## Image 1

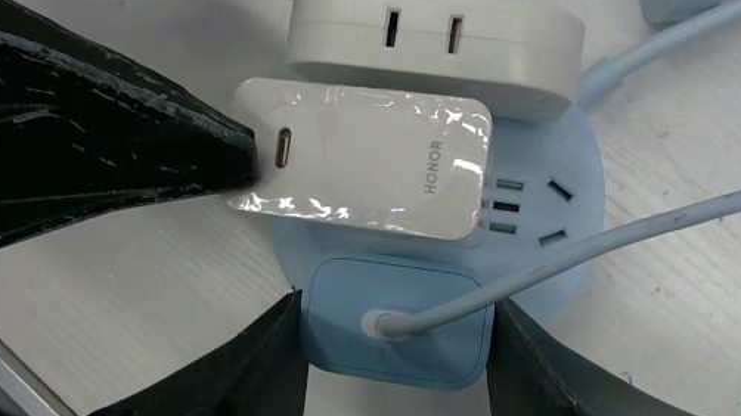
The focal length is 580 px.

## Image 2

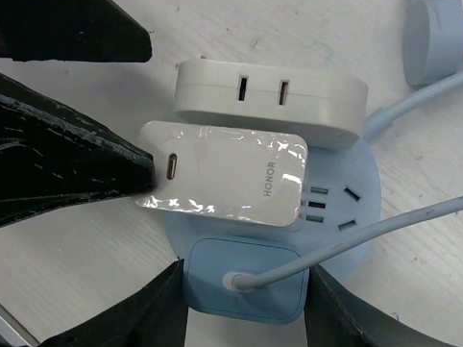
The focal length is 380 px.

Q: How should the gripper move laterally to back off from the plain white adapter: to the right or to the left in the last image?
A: Left.
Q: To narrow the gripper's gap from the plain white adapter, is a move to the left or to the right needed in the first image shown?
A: Right.
